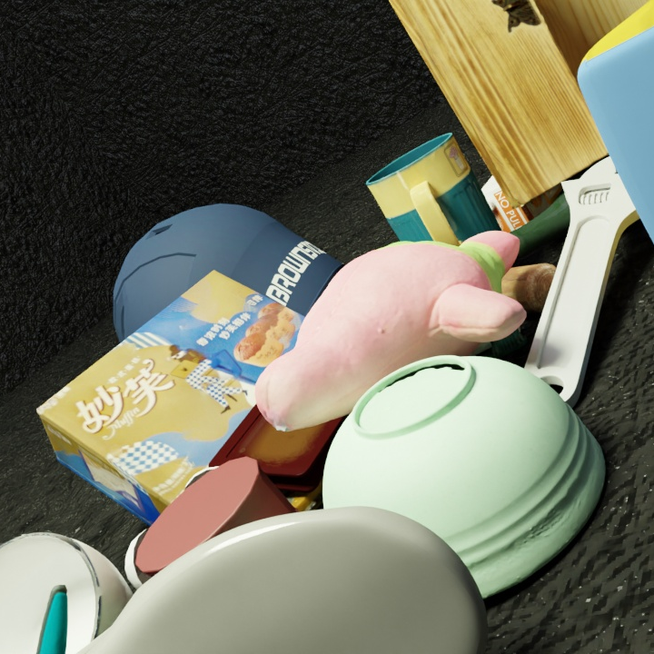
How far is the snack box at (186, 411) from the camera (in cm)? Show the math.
Opposite edges: (83, 479), (265, 296)
Physical span: about 21.4 cm
Span in the image = sqrt((265 - 83)^2 + (479 - 296)^2) = 258 px
Focal length: about 830 px
Distance from the camera = focal length * physical span / span in the image = 830 * 21.4 / 258 = 68.8 cm
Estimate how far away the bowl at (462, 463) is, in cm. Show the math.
Opposite edges: (357, 401), (581, 529)
Physical span: about 13.2 cm
Span in the image = sqrt((581 - 357)^2 + (529 - 401)^2) = 258 px
Distance from the camera = focal length * physical span / span in the image = 830 * 13.2 / 258 = 42.5 cm
